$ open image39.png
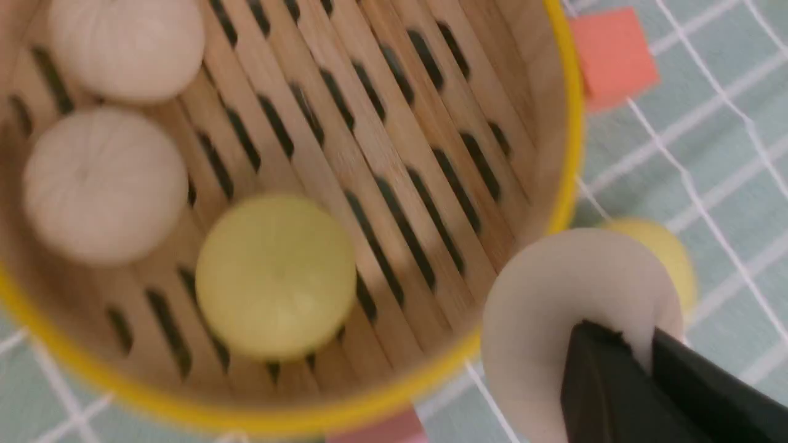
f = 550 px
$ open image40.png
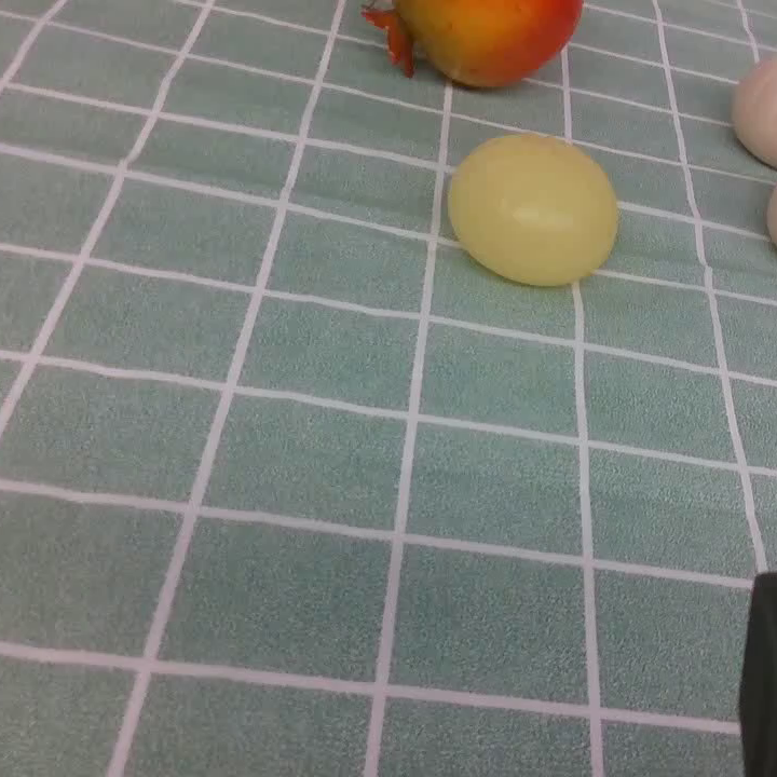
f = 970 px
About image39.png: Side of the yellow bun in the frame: left.
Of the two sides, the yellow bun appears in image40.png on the right.
